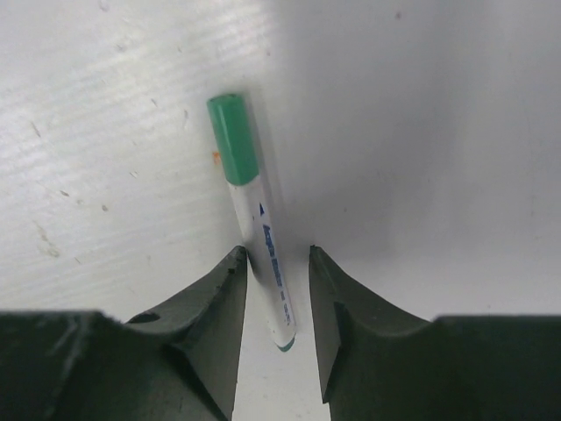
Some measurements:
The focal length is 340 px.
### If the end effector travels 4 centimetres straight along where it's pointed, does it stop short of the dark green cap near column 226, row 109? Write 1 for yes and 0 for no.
0

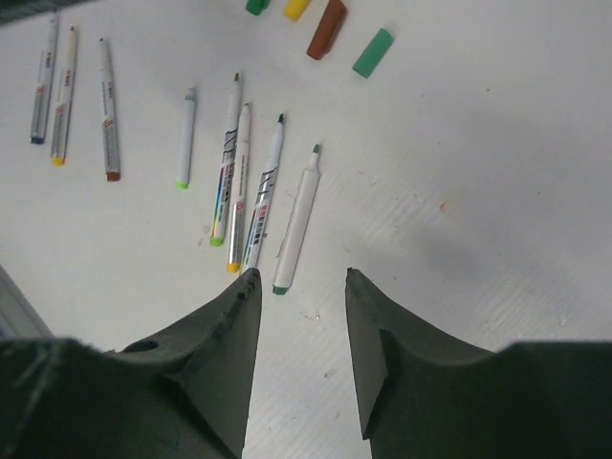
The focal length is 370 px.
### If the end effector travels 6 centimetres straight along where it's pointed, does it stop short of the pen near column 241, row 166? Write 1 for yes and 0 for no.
1

